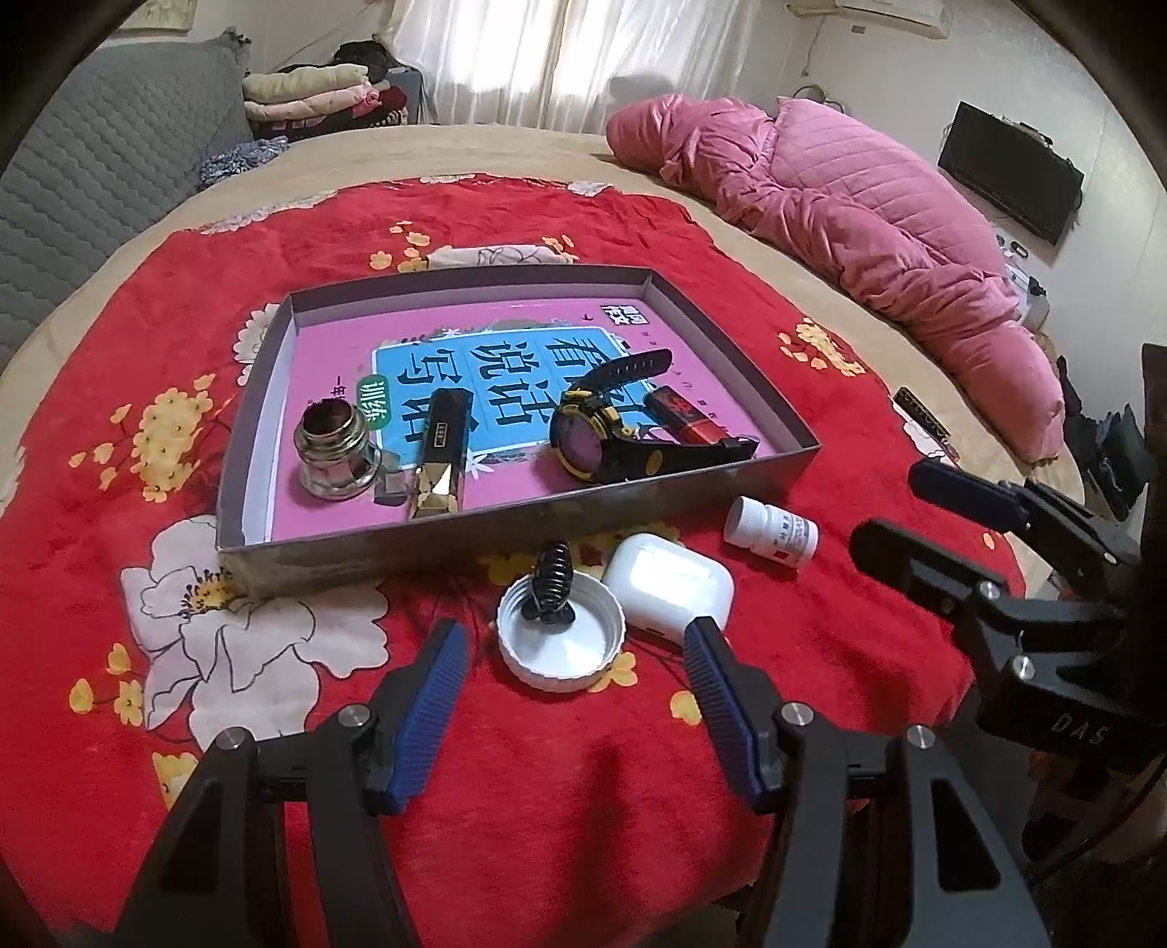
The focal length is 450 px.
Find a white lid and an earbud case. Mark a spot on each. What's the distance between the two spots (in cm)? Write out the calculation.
White lid: pixel (562, 639), depth ≈ 17.8 cm
Earbud case: pixel (668, 588), depth ≈ 18.7 cm
Gap in the image plane ≈ 4.9 cm
Depth gap = 18.7 - 17.8 = 0.9 cm
Straight-line distance = sqrt(gap in the image plane^2 + depth gap^2) = sqrt(4.9^2 + 0.9^2) = 5.0 cm
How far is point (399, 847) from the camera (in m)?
0.111
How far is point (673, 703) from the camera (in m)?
0.165
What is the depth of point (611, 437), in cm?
19.0
